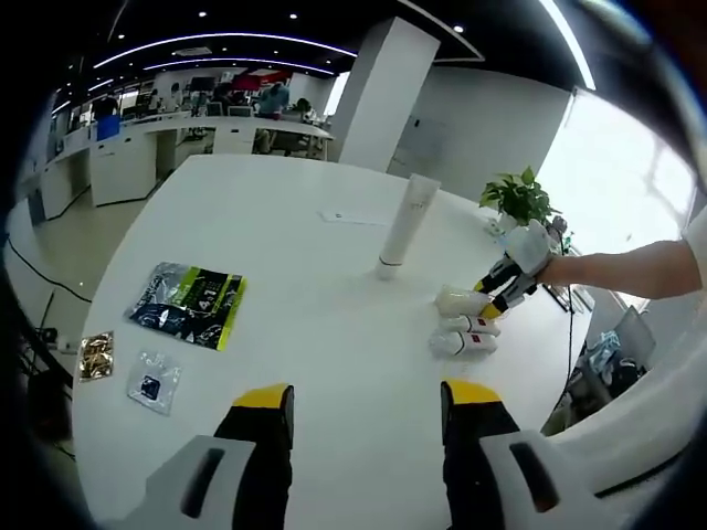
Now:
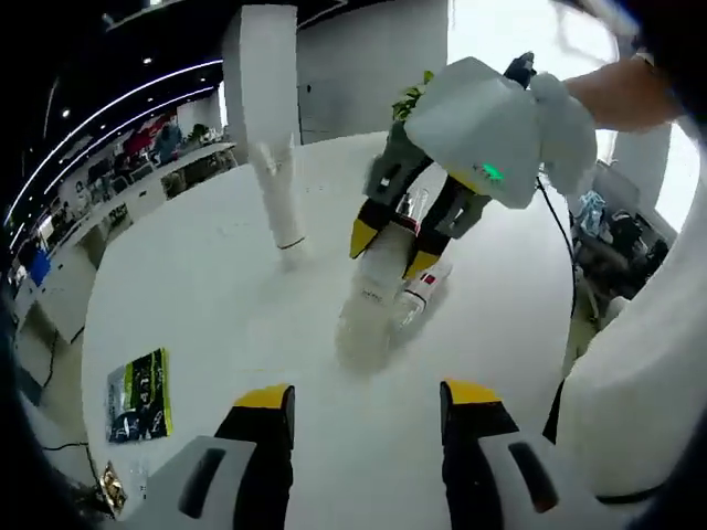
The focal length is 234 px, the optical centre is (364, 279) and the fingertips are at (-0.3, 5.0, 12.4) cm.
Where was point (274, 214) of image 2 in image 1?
[396, 236]
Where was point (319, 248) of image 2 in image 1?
[405, 278]
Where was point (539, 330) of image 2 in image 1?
[529, 408]
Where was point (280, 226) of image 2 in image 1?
[392, 246]
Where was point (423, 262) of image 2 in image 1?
[490, 312]
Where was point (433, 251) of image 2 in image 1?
[499, 308]
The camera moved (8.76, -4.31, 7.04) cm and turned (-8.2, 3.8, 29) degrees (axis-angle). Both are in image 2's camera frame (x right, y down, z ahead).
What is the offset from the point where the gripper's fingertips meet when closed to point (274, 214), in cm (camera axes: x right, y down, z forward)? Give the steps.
Match in image 1: (396, 236)
Lens distortion: too large to triangulate
Estimated depth ≈ 26.8 cm
Right of the camera ≈ -11.1 cm
Down from the camera ≈ -8.1 cm
Offset = (right, down, depth) - fingertips = (-11.1, -8.1, 26.8) - (-0.3, 5.0, 12.4) = (-10.8, -13.1, 14.4) cm
Between the fingers? no
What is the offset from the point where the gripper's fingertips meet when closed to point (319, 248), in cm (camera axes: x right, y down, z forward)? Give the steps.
Match in image 1: (405, 278)
Lens distortion: small
Corrected for the turn = (405, 278) rotated by (8.2, -3.8, -29) degrees = (376, 230)
Disparity in x = 376 - 319 = 57 px
Pixels from centre = 376 - 364 = 12 px
Depth = (focal length · move right - pixels from centre · move ahead) / disparity = (234 · 8.76 - 12 · 7.04) / 57 = (2049.84 - 84.48) / 57 = 1965.36 / 57 = 34.5 cm
Right of the camera = (x - centre x) · depth / focal length = (319 - 364) · 34.5 / 234 = -6.6 cm
Down from the camera = (y - centre y) · depth / focal length = (248 - 279) · 34.5 / 234 = -4.6 cm
Offset = (right, down, depth) - fingertips = (-6.6, -4.6, 34.5) - (-0.3, 5.0, 12.4) = (-6.3, -9.6, 22.1) cm
Between the fingers? no
